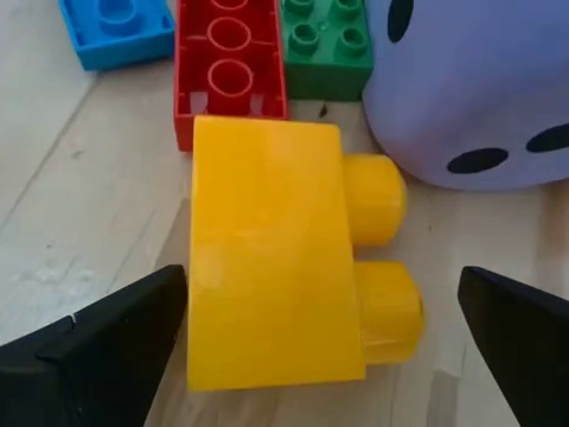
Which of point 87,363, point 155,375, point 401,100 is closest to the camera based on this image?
point 87,363

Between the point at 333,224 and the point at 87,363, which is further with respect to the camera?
the point at 333,224

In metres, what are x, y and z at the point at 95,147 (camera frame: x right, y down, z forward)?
(-0.058, -0.020, 0.118)

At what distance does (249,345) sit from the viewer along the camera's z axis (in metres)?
0.08

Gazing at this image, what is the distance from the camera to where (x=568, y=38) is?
0.08 metres

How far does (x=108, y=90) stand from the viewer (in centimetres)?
12.5

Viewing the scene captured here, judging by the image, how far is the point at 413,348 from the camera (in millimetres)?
96

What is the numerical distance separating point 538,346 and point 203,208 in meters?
0.08

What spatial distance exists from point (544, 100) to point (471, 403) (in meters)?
0.09

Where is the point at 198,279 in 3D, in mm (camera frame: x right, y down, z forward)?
(-18, 14, 80)

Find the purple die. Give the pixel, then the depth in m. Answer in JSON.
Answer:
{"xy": [528, 88], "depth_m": 0.085}

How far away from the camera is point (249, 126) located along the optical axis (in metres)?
0.09

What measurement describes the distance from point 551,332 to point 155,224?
0.10 m

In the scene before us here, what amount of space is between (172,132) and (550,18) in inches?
4.06

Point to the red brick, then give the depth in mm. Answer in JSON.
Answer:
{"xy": [228, 59], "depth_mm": 110}

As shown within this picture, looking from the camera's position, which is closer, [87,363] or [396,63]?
[87,363]

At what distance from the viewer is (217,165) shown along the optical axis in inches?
3.50

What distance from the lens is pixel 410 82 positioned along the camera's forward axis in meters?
0.11

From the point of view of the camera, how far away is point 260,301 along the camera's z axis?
0.265ft
